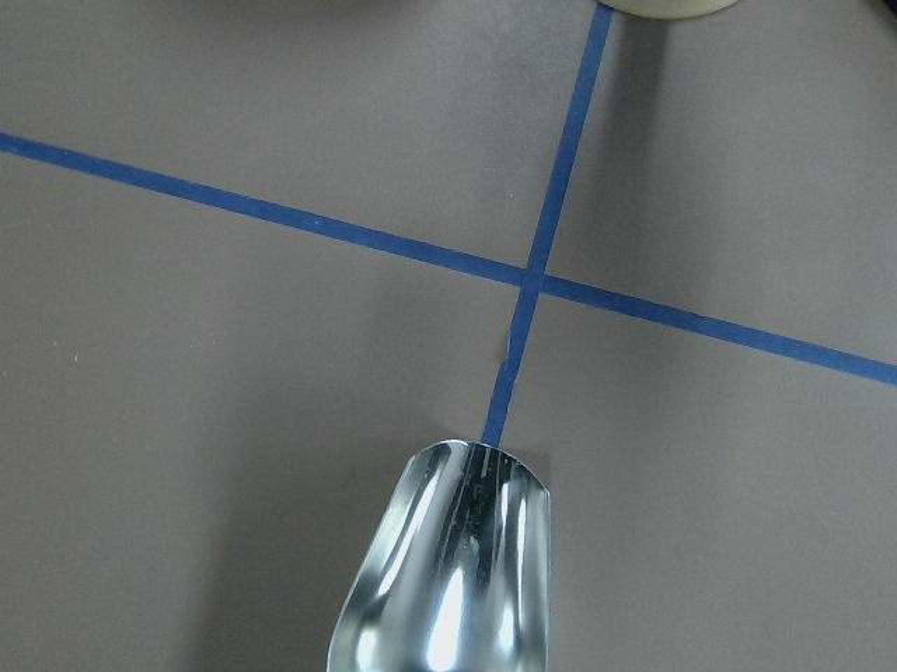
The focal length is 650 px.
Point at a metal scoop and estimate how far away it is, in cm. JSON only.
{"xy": [450, 588], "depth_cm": 30.0}
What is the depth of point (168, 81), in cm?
35.0
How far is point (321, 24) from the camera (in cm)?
35.3
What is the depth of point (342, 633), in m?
0.296
